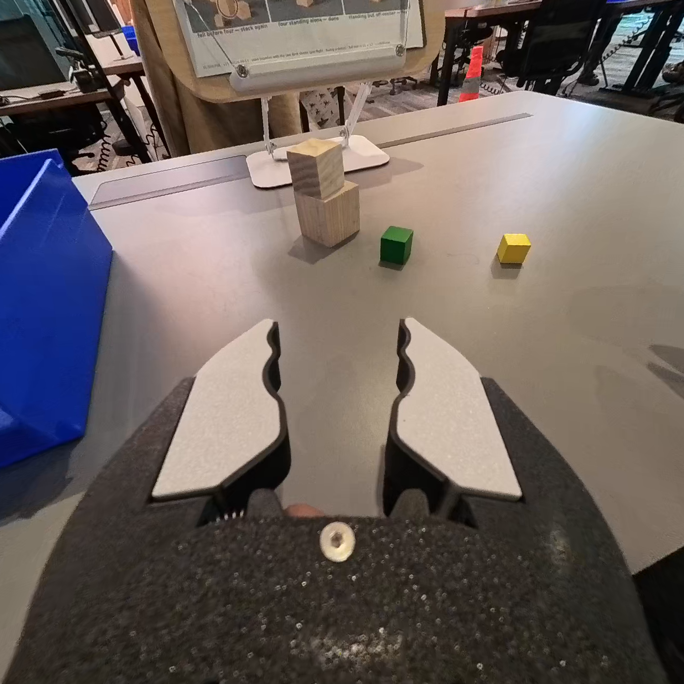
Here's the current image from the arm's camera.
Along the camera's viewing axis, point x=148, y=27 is 107.2 cm out.
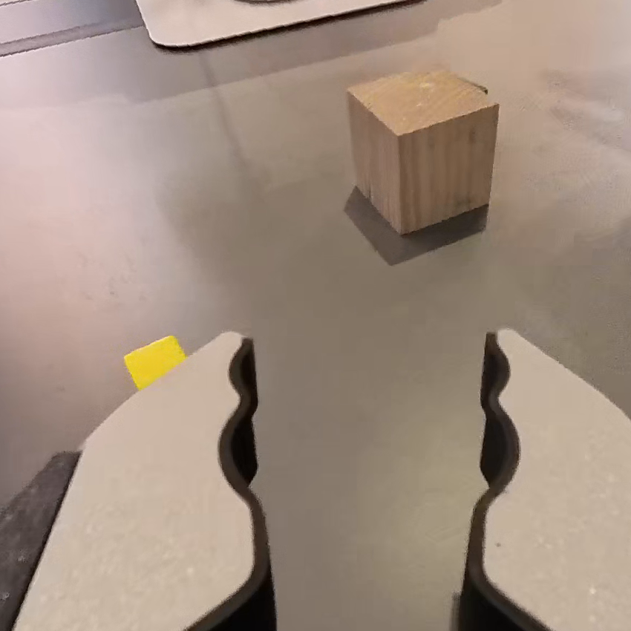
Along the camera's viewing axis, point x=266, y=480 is 20.2 cm out.
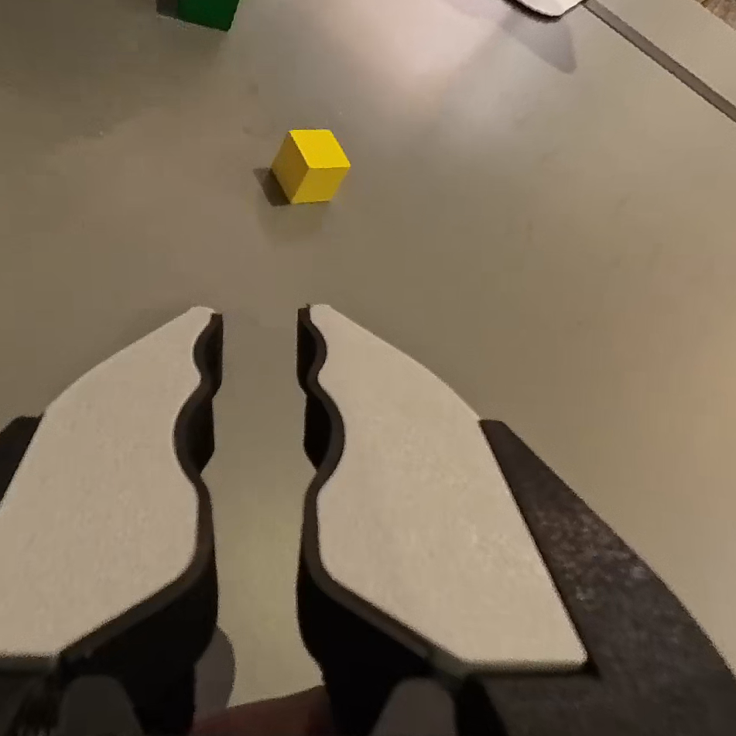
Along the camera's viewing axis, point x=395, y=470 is 8.7 cm out.
